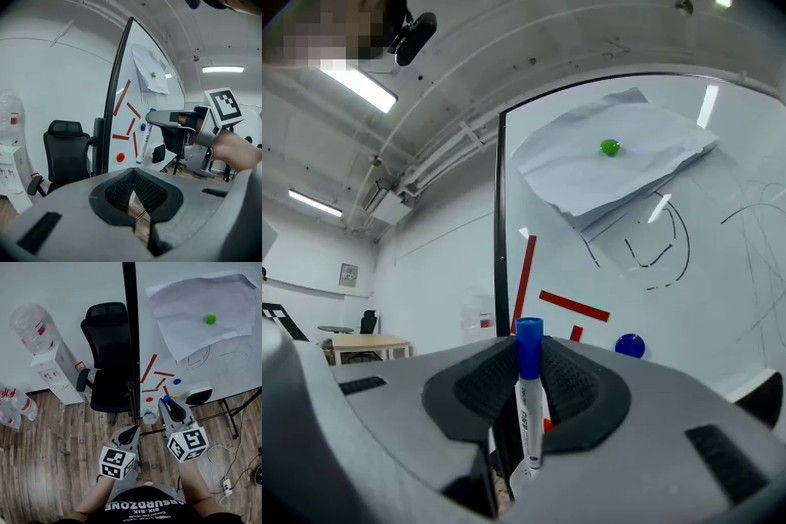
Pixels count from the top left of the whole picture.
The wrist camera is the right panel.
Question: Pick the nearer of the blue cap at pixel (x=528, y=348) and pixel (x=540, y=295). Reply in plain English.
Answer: From the camera's viewpoint, the closer of the blue cap at pixel (x=528, y=348) and pixel (x=540, y=295) is the blue cap at pixel (x=528, y=348).

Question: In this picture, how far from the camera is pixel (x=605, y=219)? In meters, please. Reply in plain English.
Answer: From where the picture was taken, pixel (x=605, y=219) is about 0.166 meters away.

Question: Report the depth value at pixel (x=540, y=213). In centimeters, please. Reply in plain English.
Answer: The z-distance from the camera to pixel (x=540, y=213) is 20.8 centimeters.

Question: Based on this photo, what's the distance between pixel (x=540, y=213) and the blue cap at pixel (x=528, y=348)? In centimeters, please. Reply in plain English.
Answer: Going straight from pixel (x=540, y=213) to the blue cap at pixel (x=528, y=348) covers 16.8 centimeters.

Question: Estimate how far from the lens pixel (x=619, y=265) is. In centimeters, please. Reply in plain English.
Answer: Along the camera's viewing axis, pixel (x=619, y=265) is 15.0 centimeters out.

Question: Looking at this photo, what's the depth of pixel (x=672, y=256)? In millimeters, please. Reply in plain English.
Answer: The estimated depth of pixel (x=672, y=256) from the camera is 125 millimeters.

